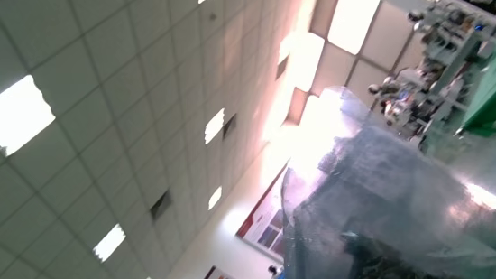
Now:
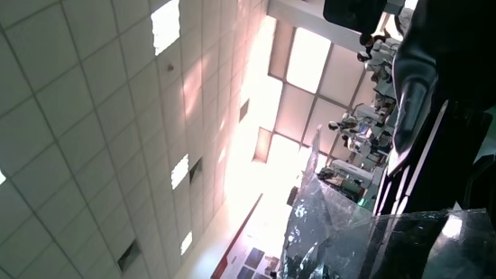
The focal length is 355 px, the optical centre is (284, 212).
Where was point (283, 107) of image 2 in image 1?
[322, 68]
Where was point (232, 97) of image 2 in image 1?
[271, 52]
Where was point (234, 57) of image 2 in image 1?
[277, 10]
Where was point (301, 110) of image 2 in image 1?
[340, 72]
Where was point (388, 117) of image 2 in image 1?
[434, 84]
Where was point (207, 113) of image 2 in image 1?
[246, 68]
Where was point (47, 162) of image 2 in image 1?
[91, 106]
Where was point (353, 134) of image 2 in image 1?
[393, 100]
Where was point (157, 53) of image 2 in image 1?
[200, 1]
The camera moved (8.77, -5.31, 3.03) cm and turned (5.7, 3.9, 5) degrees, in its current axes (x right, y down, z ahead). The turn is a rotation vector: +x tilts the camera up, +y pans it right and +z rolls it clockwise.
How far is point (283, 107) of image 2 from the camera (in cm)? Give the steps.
In image 1: (322, 68)
Lens distortion: small
Without the rotation = (322, 68) rotated by (-5.7, -3.9, -5) degrees = (286, 106)
Shift in x = 286 - 283 = 3 px, too small to triangulate
Depth by eye: about 921.7 cm
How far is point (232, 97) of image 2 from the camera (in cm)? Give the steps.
In image 1: (271, 52)
Lens distortion: small
Without the rotation = (271, 52) rotated by (-5.7, -3.9, -5) degrees = (236, 95)
Shift in x = 236 - 232 = 4 px, too small to triangulate
Depth by eye: about 740.2 cm
